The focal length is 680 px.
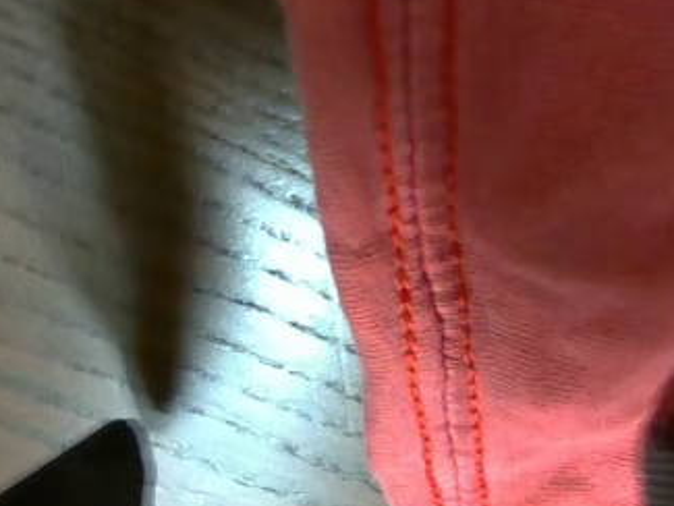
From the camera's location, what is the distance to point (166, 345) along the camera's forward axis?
0.096 meters

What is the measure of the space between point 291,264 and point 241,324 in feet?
0.041

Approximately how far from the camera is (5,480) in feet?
0.377

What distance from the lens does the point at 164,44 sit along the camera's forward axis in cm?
7.1

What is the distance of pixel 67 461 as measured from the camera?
0.082 m

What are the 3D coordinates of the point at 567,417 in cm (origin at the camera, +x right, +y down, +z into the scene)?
(3.4, 2.4, 9.8)

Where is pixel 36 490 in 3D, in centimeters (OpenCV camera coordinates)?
(-3.1, 2.5, 7.5)

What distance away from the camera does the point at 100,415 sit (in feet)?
0.344

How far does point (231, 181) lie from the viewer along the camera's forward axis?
0.080 m

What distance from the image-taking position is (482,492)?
10.9 centimetres

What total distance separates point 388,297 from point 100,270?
37 millimetres

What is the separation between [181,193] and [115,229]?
10 mm

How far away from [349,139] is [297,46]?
0.040ft

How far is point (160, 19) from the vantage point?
0.070m

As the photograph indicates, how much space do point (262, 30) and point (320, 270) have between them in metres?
0.031

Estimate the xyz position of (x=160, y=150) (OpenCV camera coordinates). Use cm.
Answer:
(-2.0, -1.2, 7.9)

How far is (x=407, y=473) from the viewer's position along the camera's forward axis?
0.354ft

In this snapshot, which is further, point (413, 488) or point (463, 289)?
point (413, 488)

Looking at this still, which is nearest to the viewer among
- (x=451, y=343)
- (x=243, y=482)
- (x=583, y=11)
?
(x=583, y=11)

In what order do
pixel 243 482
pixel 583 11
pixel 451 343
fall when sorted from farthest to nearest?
pixel 243 482, pixel 451 343, pixel 583 11

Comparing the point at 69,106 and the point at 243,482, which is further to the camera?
the point at 243,482

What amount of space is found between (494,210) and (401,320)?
2.0cm
